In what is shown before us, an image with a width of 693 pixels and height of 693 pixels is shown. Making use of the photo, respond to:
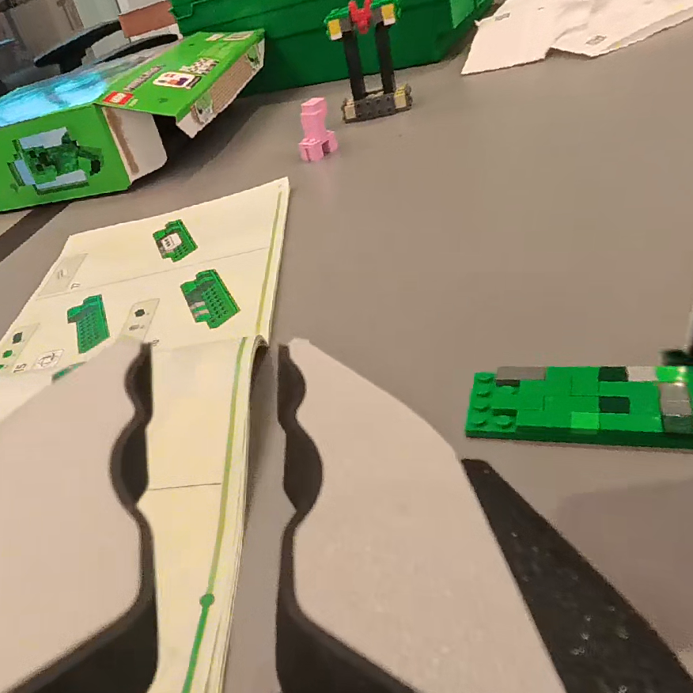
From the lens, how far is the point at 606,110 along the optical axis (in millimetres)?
449

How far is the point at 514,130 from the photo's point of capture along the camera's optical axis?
45.9 centimetres

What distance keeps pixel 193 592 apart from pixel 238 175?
38.8cm

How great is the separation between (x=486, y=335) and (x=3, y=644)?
241mm

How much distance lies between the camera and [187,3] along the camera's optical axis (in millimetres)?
669

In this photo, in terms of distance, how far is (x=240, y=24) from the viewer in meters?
0.67

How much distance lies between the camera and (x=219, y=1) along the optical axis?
658mm

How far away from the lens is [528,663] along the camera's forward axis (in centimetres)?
7.0

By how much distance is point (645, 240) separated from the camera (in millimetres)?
317

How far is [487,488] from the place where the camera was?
0.310 feet

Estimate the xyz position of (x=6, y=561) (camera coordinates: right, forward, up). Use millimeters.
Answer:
(-41, 68, -26)

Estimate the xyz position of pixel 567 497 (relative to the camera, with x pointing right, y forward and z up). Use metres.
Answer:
(0.063, 0.207, -0.047)

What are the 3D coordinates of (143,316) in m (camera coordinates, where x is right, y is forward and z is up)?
(-0.118, 0.348, 0.017)

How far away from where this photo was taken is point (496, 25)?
60.3 centimetres
